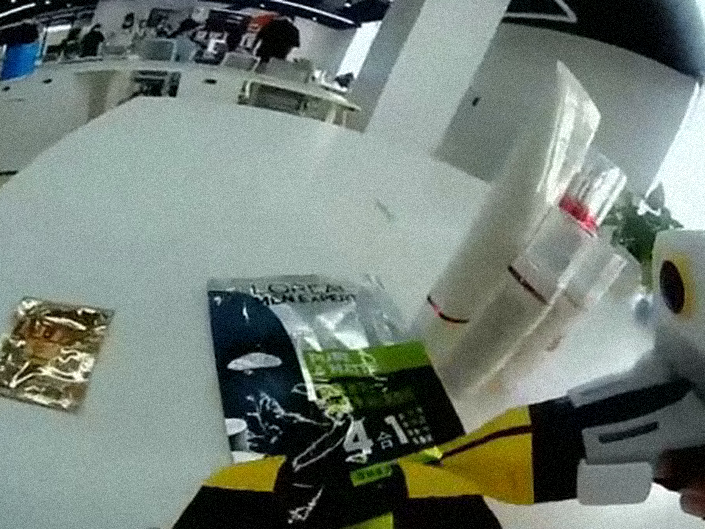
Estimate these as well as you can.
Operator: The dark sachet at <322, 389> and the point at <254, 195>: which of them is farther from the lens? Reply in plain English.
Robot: The point at <254, 195> is farther.
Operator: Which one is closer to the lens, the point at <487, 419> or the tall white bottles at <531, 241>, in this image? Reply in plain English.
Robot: The tall white bottles at <531, 241> is nearer.
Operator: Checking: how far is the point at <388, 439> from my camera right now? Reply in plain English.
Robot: I'd estimate 13.1 centimetres.
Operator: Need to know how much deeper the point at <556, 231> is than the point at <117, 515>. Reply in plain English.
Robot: Around 7.3 centimetres deeper.
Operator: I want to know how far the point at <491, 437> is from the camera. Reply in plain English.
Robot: Looks like 10.4 centimetres.
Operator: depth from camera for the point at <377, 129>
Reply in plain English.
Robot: Its depth is about 248.4 centimetres.
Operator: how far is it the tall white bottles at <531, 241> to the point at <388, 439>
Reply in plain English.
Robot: They're about 11.4 centimetres apart.
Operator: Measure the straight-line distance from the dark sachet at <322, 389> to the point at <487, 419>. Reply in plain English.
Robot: The distance is about 10.3 centimetres.
